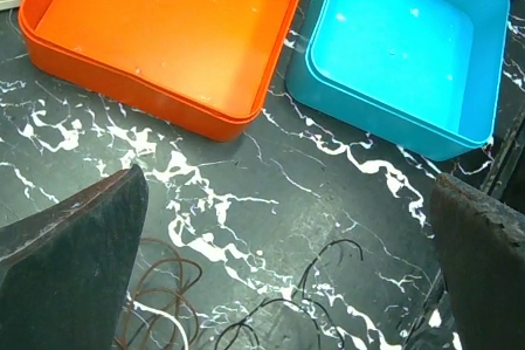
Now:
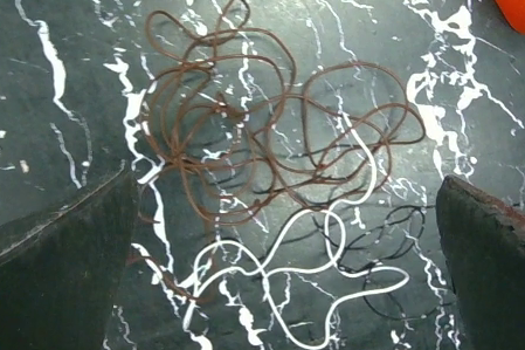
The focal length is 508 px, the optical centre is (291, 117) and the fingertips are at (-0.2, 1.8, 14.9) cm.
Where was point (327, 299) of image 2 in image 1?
out of view
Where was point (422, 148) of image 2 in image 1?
[213, 272]
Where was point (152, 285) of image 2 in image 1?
out of view
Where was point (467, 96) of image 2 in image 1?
[221, 211]
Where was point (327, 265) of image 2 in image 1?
out of view
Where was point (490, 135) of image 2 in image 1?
[258, 225]
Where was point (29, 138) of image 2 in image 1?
out of view
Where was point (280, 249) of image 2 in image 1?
out of view
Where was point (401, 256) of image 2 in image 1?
out of view
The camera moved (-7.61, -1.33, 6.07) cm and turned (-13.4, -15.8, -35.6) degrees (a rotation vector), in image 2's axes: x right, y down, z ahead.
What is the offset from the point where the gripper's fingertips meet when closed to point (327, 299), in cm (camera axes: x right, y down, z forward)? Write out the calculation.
Match in image 1: out of view, so can't triangulate
Depth by eye ~ 34.9 cm
Right of the camera = (x - centre x) * depth / focal length = (327 - 291) * 34.9 / 508 = 2.5 cm
Down from the camera = (y - centre y) * depth / focal length = (299 - 117) * 34.9 / 508 = 12.5 cm
Offset = (right, down, depth) - fingertips = (2.5, 12.5, 34.9) - (-0.2, 1.8, 14.9) = (2.7, 10.7, 20.0) cm
Between the fingers? no
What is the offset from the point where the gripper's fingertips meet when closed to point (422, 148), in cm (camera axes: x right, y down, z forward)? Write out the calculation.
Match in image 1: (213, 272)
Lens distortion: small
Corrected for the turn = (213, 272) rotated by (13.4, 15.8, 35.6) degrees = (309, 125)
Disparity in x = 309 - 422 = -113 px
Pixels from centre = 309 - 291 = 18 px
Depth = (focal length * move right - pixels from centre * move ahead) / disparity = (508 * (-7.61) - 18 * 6.07) / (-113) = (-3865.88 - 109.26) / (-113) = -3975.14 / (-113) = 35.2 cm
Right of the camera = (x - centre x) * depth / focal length = (422 - 291) * 35.2 / 508 = 9.1 cm
Down from the camera = (y - centre y) * depth / focal length = (148 - 117) * 35.2 / 508 = 2.1 cm
Offset = (right, down, depth) - fingertips = (9.1, 2.1, 35.2) - (-0.2, 1.8, 14.9) = (9.3, 0.3, 20.3) cm
Between the fingers? no
